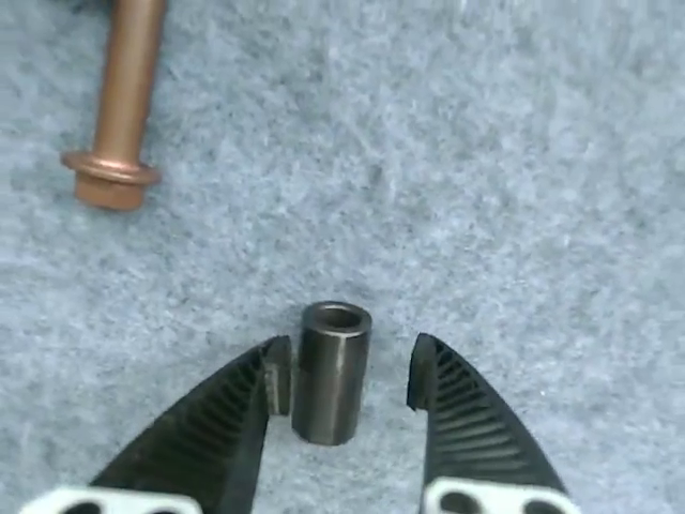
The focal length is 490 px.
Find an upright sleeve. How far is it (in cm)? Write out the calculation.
Location: (330, 375)
Edge pixels: (322, 445), (339, 302)
Apparent size = √((339 - 322)² + (445 - 302)²) = 144 px
Physical size ≈ 3.4 cm
Depth = focal length × physical size / apparent size = 490 × 3.4 / 144 = 11.6 cm
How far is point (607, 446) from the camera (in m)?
0.145
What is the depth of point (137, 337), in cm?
13.0
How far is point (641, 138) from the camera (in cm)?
11.5
